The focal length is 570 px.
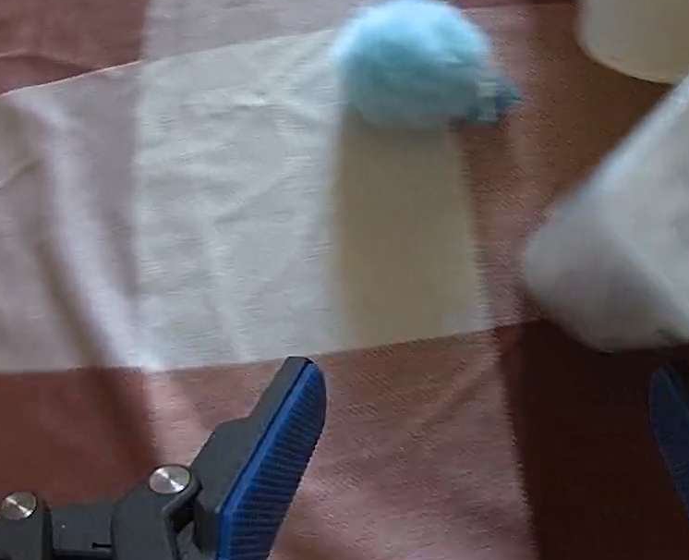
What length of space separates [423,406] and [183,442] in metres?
0.074

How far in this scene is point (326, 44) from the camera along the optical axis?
17.6cm

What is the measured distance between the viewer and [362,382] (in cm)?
16.3

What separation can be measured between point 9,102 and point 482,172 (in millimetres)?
181

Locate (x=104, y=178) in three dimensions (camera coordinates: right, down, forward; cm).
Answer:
(-8.2, -3.1, 17.7)

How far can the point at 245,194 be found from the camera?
175 millimetres

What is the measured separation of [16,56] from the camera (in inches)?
7.46

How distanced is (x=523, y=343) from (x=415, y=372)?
3.3cm

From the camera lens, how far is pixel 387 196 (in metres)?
0.170

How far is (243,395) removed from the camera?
0.546 feet

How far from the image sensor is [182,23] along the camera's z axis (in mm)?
181

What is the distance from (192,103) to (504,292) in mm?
117

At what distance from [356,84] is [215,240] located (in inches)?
2.53

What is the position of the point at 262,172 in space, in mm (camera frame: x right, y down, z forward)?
(-26, -33, 175)

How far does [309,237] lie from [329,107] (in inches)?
1.66

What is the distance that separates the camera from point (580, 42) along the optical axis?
17.0 cm

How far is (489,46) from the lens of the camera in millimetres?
175

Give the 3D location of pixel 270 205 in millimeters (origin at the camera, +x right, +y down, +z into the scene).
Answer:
(-23, -22, 174)
